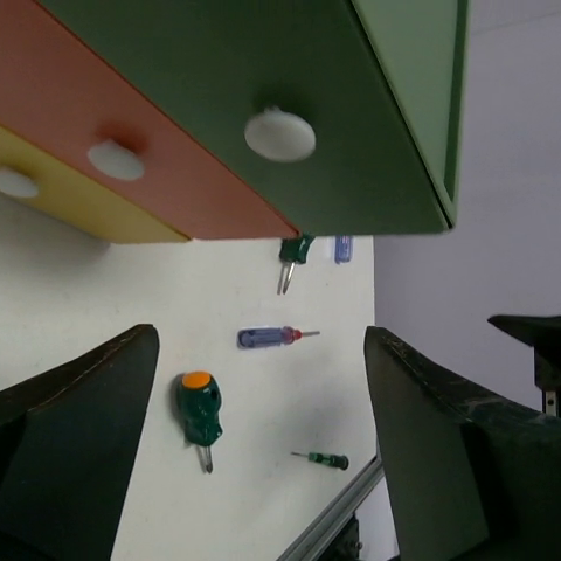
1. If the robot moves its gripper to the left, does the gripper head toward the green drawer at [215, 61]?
Yes
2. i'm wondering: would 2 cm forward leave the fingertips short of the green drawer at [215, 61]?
Yes
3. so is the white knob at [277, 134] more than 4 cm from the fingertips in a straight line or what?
Yes
